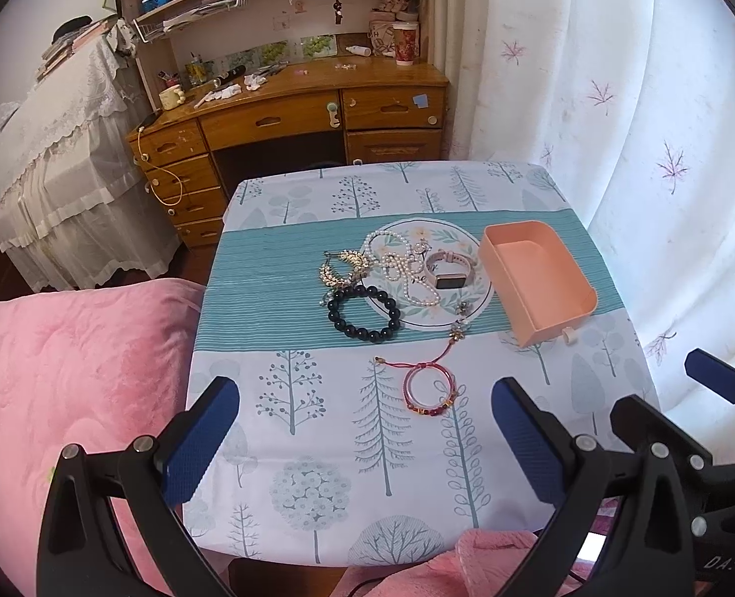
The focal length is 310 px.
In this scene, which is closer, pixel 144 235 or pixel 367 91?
pixel 367 91

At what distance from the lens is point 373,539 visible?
24.7cm

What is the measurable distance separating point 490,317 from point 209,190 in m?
1.16

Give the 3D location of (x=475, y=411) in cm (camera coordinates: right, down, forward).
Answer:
(12.5, 13.2, 32.1)

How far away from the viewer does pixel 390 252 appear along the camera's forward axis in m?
0.45

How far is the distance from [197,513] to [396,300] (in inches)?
15.03

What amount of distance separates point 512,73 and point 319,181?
520 millimetres

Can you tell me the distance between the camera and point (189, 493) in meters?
0.06

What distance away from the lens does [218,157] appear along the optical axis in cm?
98.6

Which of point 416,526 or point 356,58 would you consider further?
point 356,58

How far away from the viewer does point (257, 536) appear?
244mm

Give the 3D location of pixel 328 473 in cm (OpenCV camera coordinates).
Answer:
(-4.2, 19.0, 29.0)

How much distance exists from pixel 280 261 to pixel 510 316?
1.124ft

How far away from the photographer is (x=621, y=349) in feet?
1.13

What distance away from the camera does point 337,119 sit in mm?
904

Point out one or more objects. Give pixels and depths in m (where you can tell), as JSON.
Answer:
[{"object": "pink-strapped rectangular watch", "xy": [449, 272], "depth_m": 0.431}, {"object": "black round-bead bracelet", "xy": [365, 315]}, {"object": "worktop", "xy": [324, 471], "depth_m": 0.291}, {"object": "white pearl necklace", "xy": [399, 268]}, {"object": "gold leaf-pattern bracelet", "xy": [339, 269]}]

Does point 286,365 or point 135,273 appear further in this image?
point 135,273

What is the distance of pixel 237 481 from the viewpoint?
0.920ft
